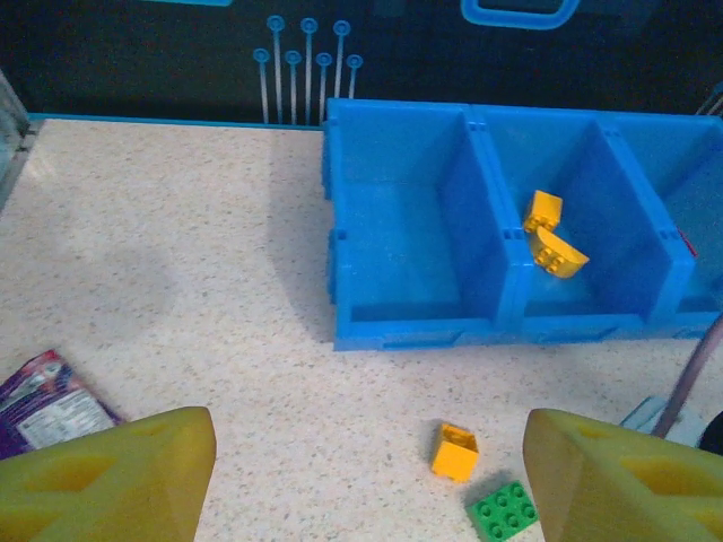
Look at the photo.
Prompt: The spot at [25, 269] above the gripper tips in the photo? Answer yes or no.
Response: Yes.

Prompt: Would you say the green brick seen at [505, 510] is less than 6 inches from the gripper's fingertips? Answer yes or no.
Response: no

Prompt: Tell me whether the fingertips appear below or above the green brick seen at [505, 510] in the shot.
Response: In the shot, the fingertips are above the green brick seen at [505, 510].

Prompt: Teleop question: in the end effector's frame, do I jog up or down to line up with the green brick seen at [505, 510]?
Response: To aim directly at the green brick seen at [505, 510], the end effector must shift, in its own frame, down.

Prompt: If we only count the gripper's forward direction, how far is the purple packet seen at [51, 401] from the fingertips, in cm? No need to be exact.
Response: Estimated 19 centimeters.

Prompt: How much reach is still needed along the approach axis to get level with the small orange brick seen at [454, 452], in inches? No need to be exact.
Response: Estimated 7 inches.

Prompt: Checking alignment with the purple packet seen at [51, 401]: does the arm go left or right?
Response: Left.

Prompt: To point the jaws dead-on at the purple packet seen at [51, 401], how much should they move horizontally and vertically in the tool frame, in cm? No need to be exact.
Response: The sideways and vertical offset from the gripper's axis to the purple packet seen at [51, 401] is 25 centimeters left and 17 centimeters down.

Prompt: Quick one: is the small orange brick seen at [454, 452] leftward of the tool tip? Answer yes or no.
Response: no

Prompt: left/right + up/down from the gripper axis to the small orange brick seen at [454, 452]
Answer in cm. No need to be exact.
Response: The gripper should go 7 centimeters right and 22 centimeters down.

